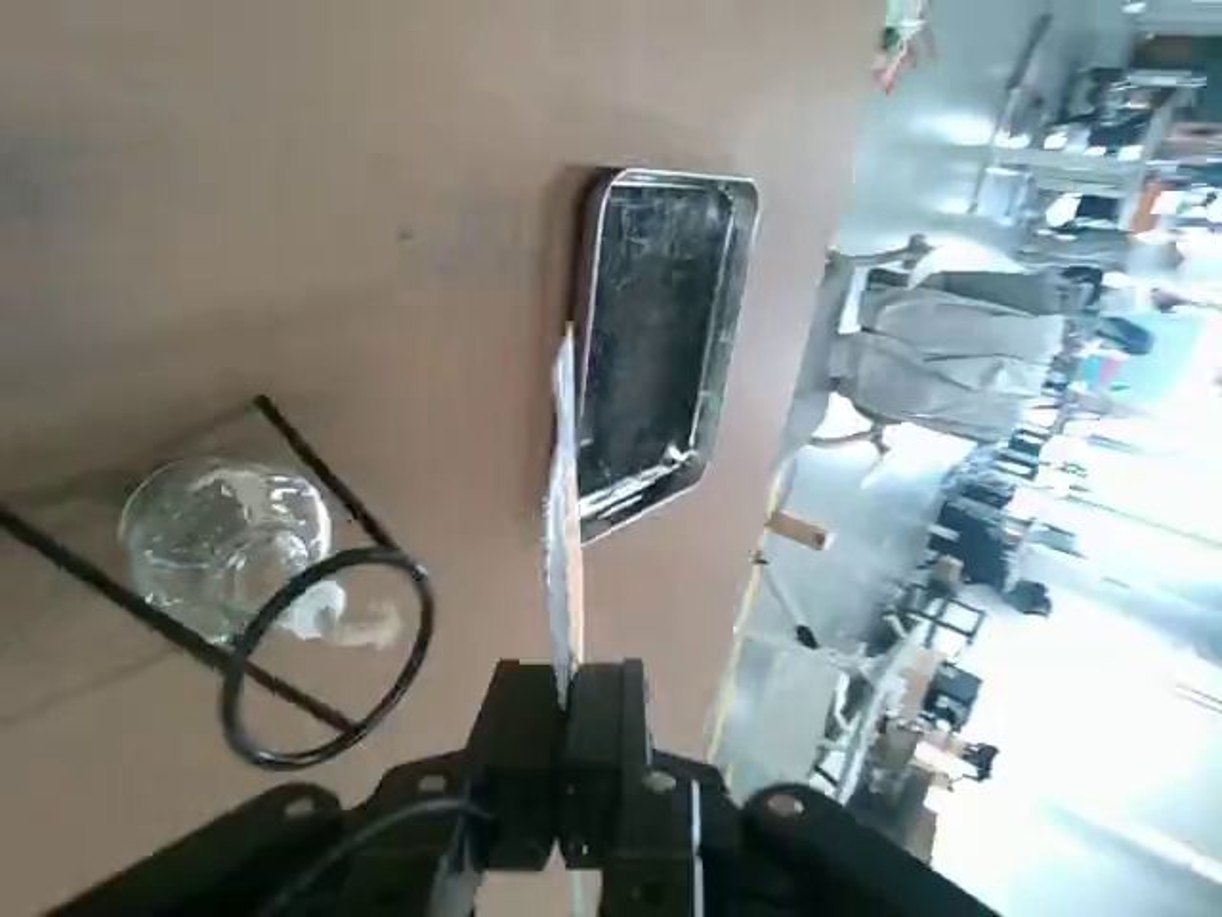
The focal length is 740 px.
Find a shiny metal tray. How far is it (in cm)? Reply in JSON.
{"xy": [669, 239], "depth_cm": 53.6}
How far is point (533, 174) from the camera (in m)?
0.412
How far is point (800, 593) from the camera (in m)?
4.054
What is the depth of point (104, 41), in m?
0.242
